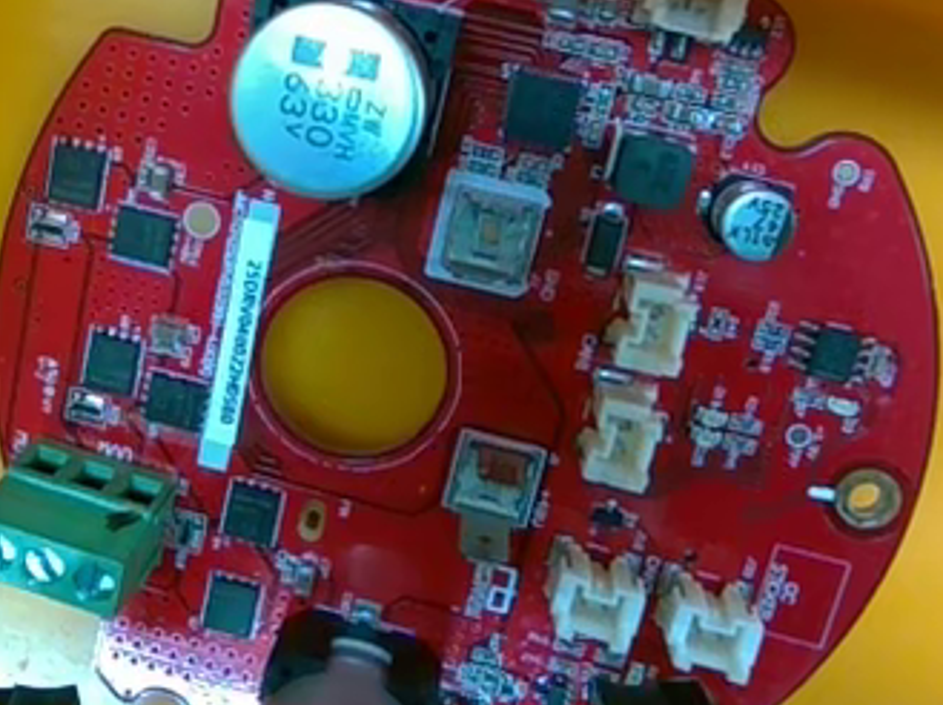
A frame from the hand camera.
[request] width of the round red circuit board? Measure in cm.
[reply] The round red circuit board: about 9.2 centimetres.
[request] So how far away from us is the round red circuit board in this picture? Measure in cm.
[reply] Roughly 10.8 centimetres.
